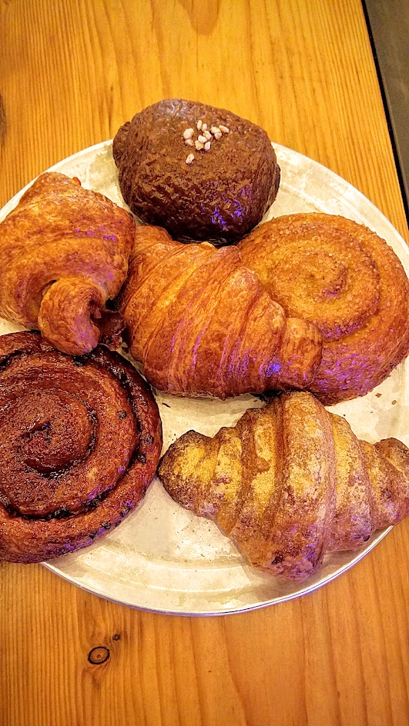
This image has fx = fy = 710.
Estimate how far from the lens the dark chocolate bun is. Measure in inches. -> 17.1 inches
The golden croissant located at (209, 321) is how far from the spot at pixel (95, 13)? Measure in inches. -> 12.5 inches
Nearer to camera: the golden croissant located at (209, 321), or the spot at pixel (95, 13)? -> The golden croissant located at (209, 321)
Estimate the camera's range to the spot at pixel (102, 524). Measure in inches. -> 15.8 inches
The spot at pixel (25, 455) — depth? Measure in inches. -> 15.8 inches
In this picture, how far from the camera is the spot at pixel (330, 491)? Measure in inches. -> 15.5 inches
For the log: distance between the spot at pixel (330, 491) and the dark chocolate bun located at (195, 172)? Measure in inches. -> 8.1 inches
